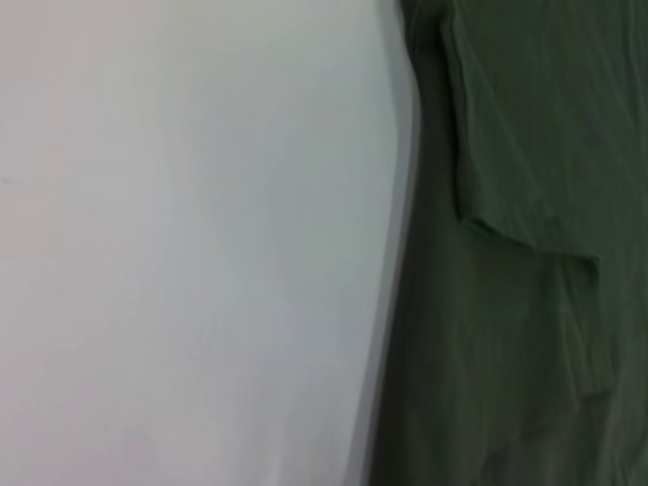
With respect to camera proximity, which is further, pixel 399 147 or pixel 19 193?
pixel 399 147

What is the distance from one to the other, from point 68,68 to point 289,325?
0.096 meters

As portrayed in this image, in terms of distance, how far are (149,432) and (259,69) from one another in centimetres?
11.8

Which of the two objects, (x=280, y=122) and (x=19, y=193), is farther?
(x=280, y=122)

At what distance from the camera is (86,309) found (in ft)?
0.498

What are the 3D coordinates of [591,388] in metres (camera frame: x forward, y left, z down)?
(0.302, -0.133, 0.069)

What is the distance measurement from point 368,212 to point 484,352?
0.255 feet

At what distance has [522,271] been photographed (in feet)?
0.918

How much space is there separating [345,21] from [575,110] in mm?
175

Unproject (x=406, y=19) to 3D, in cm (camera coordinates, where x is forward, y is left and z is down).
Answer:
(26.5, -3.8, -9.7)

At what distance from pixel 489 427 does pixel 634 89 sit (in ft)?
0.942

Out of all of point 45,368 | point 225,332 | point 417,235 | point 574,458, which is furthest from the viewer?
point 574,458

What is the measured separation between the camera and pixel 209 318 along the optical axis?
0.174m

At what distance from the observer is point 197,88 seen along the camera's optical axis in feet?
0.611

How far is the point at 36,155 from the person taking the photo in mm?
151

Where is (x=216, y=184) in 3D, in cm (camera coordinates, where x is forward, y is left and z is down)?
(18.4, 3.0, -1.8)

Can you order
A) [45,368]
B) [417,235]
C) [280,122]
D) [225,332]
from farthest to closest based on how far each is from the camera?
[417,235] → [280,122] → [225,332] → [45,368]

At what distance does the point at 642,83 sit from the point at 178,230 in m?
0.385

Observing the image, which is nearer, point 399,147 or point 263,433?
point 263,433

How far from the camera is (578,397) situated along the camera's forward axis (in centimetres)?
28.9

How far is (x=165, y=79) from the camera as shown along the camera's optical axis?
0.589ft

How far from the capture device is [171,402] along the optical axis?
162 mm

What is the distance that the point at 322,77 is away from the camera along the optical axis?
22.4 centimetres
